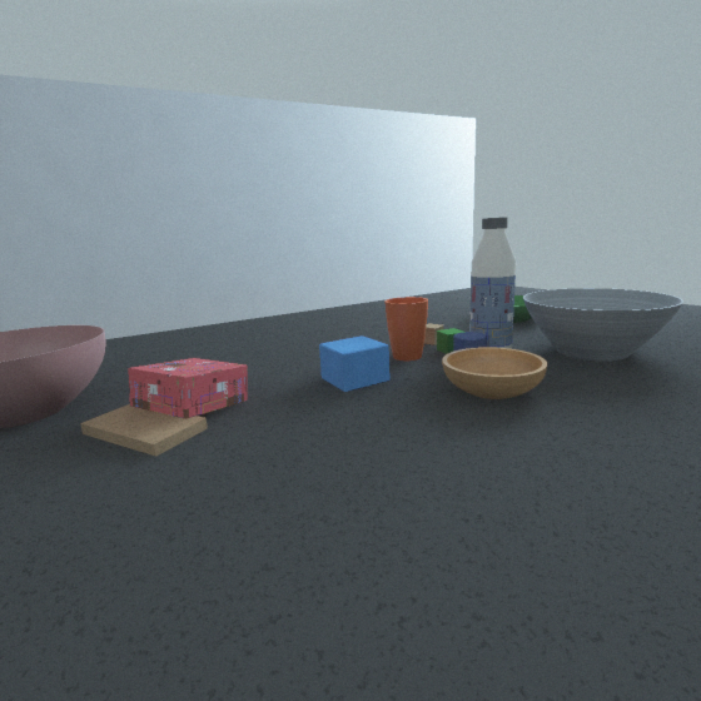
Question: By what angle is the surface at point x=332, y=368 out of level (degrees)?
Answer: 90

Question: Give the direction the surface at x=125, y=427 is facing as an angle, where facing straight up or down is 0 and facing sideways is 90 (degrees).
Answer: 0

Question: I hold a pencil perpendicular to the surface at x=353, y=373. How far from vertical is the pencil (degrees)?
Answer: 90

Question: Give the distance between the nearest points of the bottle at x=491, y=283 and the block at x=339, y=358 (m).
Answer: 0.143

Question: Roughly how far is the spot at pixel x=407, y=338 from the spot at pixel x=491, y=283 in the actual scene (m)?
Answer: 0.122

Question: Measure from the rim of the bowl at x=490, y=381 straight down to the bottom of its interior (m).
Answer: 0.030

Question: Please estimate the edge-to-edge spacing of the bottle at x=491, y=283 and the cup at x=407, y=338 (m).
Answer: 0.056

